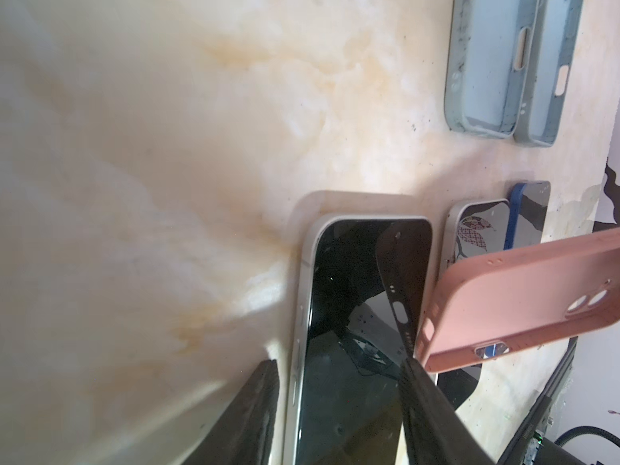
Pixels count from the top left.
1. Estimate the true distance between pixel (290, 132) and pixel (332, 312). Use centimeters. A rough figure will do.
6 cm
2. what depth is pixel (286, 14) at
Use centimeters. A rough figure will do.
8 cm
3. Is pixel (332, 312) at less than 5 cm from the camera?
Nope
